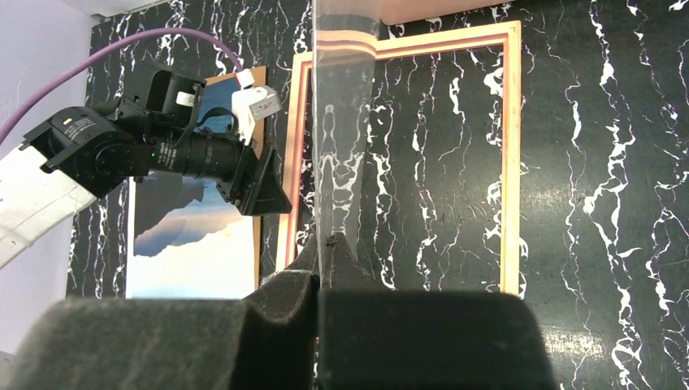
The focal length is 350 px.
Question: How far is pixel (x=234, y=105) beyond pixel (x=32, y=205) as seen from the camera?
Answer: Approximately 13.1 centimetres

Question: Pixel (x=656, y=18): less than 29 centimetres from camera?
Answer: Nope

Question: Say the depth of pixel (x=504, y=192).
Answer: Approximately 44.9 centimetres

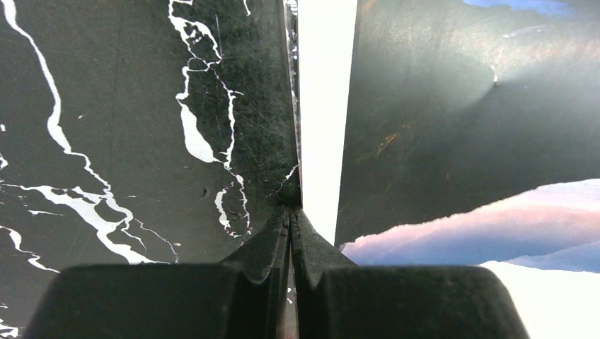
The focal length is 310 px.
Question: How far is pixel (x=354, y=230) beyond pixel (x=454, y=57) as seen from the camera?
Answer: Approximately 5.9 centimetres

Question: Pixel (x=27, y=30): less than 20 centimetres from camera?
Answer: Yep

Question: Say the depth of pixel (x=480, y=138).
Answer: Approximately 13.3 centimetres

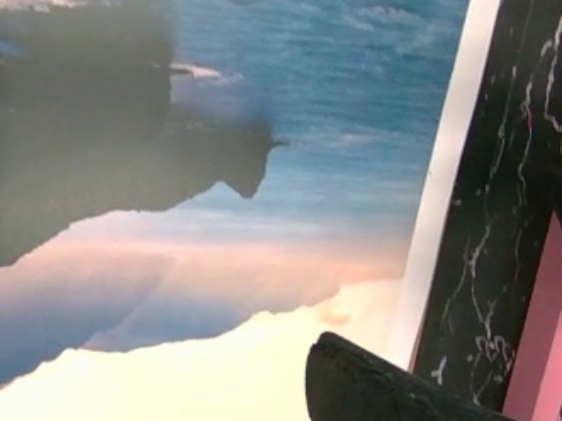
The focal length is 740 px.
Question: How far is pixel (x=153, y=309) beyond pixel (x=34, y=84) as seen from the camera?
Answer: Approximately 5.6 centimetres

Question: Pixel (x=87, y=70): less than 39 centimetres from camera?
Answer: Yep

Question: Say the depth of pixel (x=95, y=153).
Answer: Approximately 30.0 centimetres

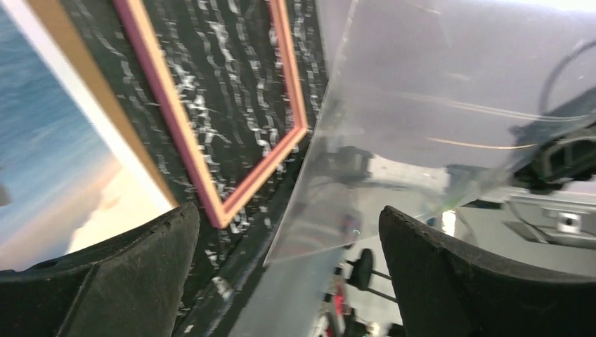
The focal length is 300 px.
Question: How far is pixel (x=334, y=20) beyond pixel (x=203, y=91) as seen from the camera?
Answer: Approximately 38.8 centimetres

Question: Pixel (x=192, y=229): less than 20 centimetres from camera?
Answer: Yep

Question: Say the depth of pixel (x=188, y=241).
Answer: Approximately 13.3 centimetres

